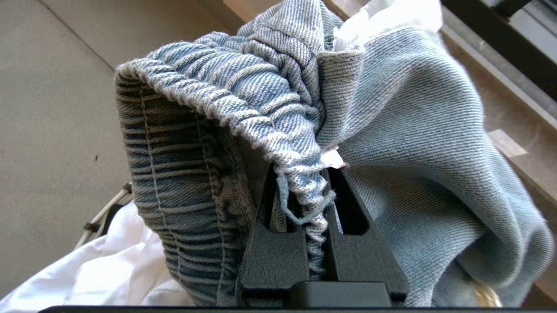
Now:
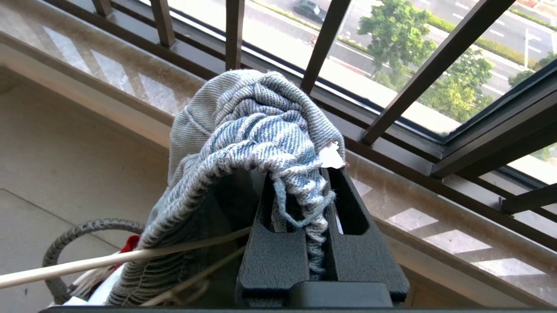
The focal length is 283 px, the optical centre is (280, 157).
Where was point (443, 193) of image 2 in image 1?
out of view
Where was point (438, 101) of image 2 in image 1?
out of view
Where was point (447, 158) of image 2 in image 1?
out of view
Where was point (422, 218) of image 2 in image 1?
out of view
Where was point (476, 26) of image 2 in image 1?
out of view
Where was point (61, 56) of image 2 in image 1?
out of view
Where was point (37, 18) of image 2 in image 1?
out of view
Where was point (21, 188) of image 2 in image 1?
[105, 49]
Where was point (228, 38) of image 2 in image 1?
out of view
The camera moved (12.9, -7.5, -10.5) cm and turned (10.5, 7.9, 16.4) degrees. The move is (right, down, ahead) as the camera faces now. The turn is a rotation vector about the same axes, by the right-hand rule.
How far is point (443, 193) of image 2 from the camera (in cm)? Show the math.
In image 1: out of view, so can't triangulate
Depth ≈ 48.6 cm
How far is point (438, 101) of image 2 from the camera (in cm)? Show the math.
In image 1: out of view, so can't triangulate
Depth ≈ 42.3 cm
